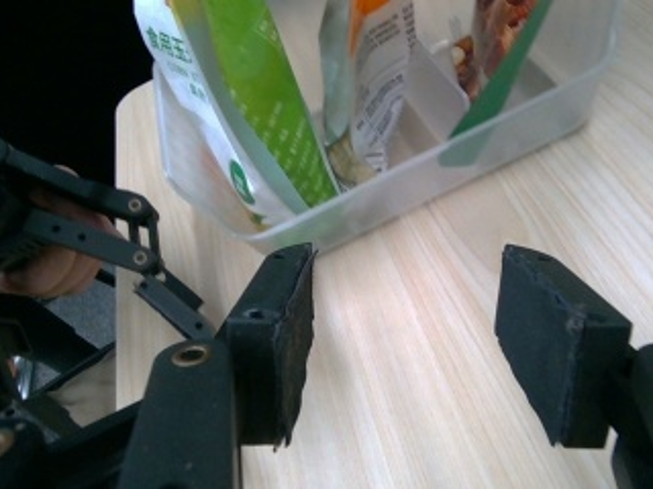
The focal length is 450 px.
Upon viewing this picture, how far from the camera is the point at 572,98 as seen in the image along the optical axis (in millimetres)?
220

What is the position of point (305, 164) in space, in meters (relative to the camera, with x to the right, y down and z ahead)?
(-0.011, -0.042, 0.234)

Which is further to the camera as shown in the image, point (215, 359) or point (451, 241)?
point (451, 241)

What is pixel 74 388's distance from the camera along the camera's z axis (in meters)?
0.423

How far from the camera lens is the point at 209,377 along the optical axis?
6.5 centimetres

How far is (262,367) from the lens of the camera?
0.073 metres

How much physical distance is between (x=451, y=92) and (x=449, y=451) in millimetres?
178

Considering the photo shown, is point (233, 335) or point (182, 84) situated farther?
point (182, 84)

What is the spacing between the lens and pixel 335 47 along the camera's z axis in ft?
0.879

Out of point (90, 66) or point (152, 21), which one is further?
point (90, 66)

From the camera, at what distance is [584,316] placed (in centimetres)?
6.8

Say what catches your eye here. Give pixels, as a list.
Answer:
- clear plastic bin [545, 113]

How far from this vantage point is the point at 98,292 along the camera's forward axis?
50.10 inches

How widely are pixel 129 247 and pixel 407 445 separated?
0.494 ft

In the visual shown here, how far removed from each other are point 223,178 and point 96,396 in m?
0.246

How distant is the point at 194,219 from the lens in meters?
0.338

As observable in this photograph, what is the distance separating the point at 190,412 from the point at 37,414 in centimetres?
15.6

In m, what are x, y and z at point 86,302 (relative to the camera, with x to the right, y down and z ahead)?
(-0.655, 0.160, 1.272)
